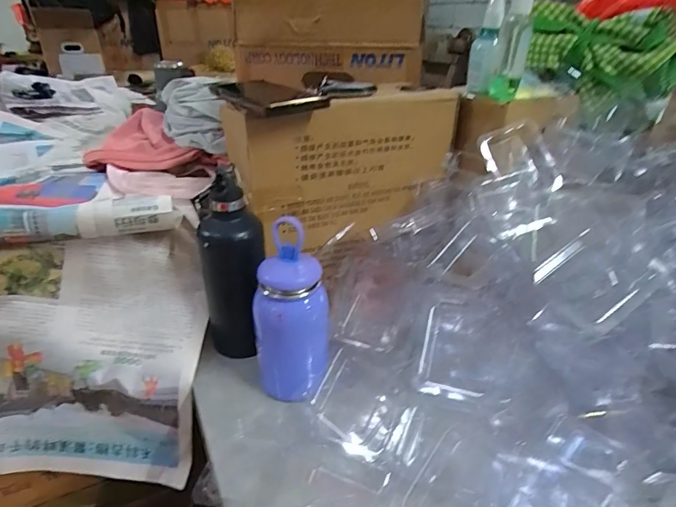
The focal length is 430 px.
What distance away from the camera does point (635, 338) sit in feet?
1.25

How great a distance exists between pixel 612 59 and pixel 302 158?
16.31 inches

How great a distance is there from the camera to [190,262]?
20.64 inches

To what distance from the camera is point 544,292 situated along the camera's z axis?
42.2 centimetres

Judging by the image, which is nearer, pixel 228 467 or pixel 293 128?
pixel 228 467

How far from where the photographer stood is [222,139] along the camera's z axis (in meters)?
0.60

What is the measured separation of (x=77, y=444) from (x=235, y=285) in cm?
27.4

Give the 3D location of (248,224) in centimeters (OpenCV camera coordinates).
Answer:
(-9.4, -3.0, 45.0)

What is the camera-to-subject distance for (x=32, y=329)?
47.5cm

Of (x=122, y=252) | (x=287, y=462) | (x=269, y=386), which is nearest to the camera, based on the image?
(x=287, y=462)

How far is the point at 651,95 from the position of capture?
52.4 cm

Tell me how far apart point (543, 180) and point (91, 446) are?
0.62 metres

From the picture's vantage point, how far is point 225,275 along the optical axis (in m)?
0.48

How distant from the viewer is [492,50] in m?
0.53

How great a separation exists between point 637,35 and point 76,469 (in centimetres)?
87.8

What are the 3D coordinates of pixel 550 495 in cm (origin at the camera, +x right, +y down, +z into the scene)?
(17.2, 19.7, 34.5)

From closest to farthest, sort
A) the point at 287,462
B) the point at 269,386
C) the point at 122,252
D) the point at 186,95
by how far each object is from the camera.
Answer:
the point at 287,462
the point at 269,386
the point at 122,252
the point at 186,95

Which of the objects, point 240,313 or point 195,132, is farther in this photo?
point 195,132

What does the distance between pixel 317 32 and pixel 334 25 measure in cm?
3.2

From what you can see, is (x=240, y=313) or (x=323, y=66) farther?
(x=323, y=66)

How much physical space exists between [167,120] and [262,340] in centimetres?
38.8

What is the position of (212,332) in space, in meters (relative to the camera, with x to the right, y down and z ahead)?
(-0.152, 0.096, 0.517)

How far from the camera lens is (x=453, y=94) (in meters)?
0.55
